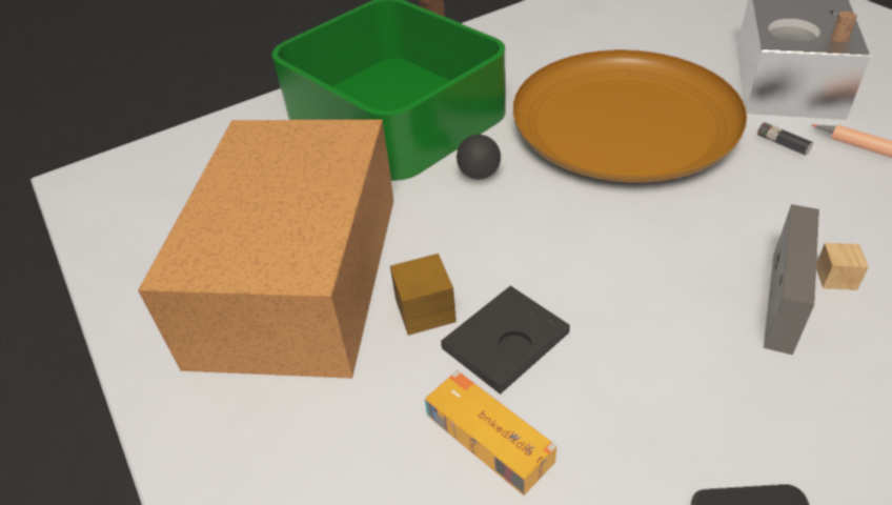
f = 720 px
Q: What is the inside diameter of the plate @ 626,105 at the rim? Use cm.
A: 22.6
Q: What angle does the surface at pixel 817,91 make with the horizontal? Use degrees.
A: 90
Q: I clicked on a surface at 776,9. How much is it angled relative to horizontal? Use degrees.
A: 0
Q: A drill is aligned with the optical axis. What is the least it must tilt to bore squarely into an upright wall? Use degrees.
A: 44
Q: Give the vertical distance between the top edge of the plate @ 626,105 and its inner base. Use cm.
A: 2.1
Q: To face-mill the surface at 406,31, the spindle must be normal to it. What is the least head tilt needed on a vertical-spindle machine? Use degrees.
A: 90
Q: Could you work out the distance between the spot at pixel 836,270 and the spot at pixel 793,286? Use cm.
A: 8.0
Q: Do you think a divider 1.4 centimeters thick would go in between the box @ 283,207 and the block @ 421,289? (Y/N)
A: Y.
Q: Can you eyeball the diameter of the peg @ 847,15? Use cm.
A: 1.6
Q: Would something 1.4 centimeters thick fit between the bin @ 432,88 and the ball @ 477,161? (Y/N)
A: Y.
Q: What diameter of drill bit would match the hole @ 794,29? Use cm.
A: 4.8
